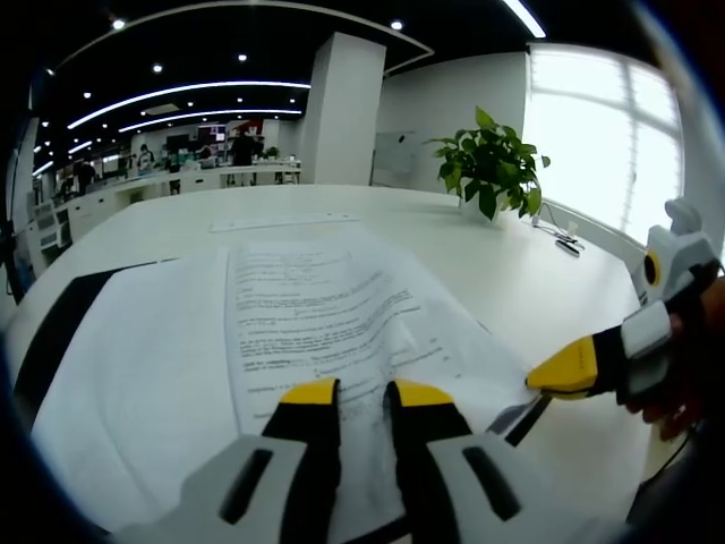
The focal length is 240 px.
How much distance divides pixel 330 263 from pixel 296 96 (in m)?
6.655

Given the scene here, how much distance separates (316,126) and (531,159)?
2.474m

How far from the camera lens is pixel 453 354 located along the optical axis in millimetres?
144

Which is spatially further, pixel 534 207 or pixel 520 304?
pixel 534 207

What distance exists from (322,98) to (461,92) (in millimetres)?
1678

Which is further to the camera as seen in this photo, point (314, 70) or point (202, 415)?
point (314, 70)

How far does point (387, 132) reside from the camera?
10.725 ft

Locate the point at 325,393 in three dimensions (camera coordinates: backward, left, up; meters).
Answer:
(-0.091, 0.017, -0.052)

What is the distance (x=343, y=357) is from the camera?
0.446 feet

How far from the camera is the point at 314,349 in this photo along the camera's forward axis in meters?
0.139

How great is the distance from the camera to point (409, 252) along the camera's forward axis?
342mm

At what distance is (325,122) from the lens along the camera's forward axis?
7.464ft

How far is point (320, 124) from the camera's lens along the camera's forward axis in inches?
89.13

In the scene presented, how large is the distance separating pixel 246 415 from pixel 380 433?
65mm

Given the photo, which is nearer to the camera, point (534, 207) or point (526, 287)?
point (526, 287)

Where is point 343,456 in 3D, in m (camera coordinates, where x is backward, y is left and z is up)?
(-0.080, 0.009, -0.079)

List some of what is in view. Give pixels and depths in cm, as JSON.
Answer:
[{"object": "printed page", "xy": [318, 307], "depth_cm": 17.9}, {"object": "plant", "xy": [489, 170], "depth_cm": 57.3}]

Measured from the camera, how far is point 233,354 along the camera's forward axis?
0.409ft
